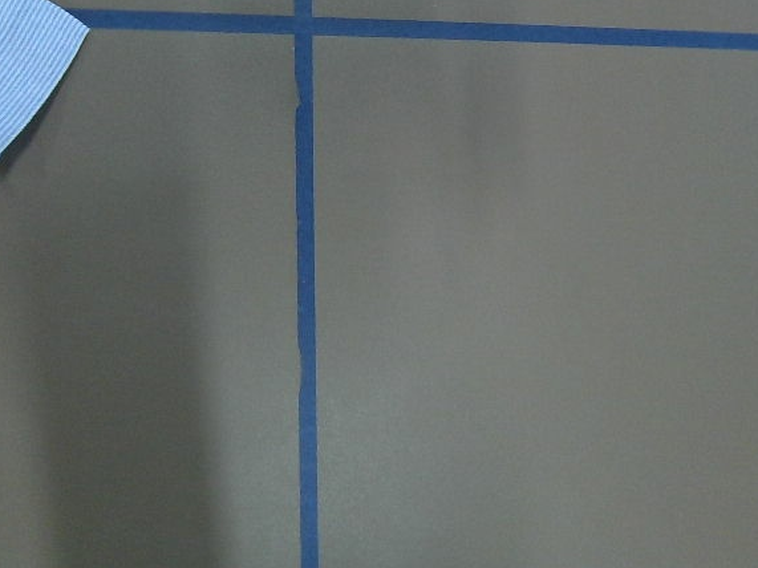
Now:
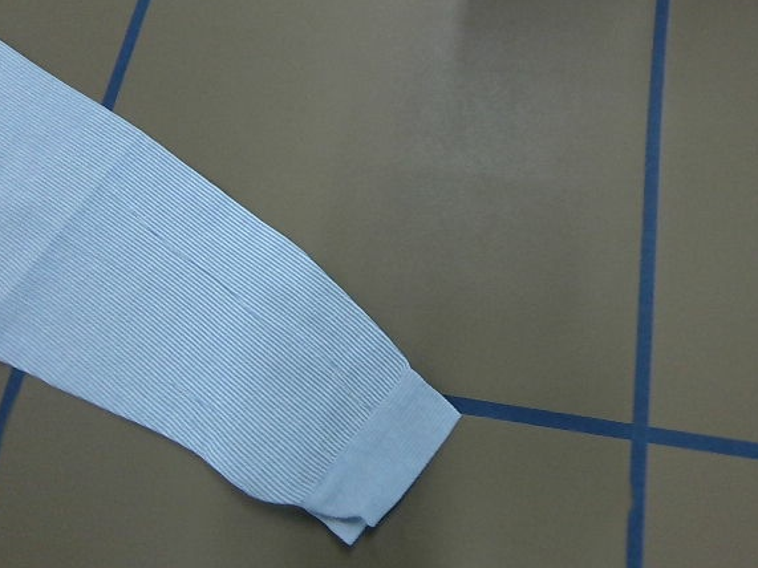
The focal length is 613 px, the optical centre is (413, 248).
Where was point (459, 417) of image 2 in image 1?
[88, 31]
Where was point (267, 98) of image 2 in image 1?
out of view
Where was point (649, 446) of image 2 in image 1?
[315, 38]
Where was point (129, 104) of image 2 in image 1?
out of view
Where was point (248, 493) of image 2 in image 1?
out of view
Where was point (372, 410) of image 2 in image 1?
out of view
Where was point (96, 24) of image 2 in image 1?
out of view
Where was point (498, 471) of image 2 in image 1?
[144, 87]
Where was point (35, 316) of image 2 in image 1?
out of view
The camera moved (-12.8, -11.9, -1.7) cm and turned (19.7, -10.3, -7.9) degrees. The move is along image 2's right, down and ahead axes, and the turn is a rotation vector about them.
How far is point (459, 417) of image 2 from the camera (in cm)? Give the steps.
Same point in image 1: (88, 31)
Lens distortion: small
Corrected for the turn = (88, 31) rotated by (-19.7, 10.3, 7.9) degrees = (249, 227)
Disparity in x = 249 - 459 = -210 px
Pixels from centre = 249 - 413 = -164 px
Depth = (focal length * move right - pixels from centre * move ahead) / disparity = (613 * (-12.8) - (-164) * (-1.7)) / (-210) = (-7846.4 - 278.8) / (-210) = -8125.2 / (-210) = 38.7 cm
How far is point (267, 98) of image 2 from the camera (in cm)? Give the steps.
Same point in image 1: out of view, so can't triangulate
Estimated depth: about 45.5 cm
